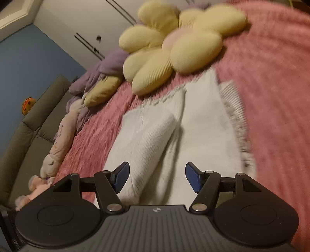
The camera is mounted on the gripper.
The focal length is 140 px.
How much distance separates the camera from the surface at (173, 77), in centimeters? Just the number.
39.0
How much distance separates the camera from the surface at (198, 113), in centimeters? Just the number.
22.1
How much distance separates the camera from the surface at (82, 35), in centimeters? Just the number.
172.9
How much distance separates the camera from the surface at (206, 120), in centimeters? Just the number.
20.5
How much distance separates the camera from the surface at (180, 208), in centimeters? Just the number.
5.7
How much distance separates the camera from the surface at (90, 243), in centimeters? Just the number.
3.4
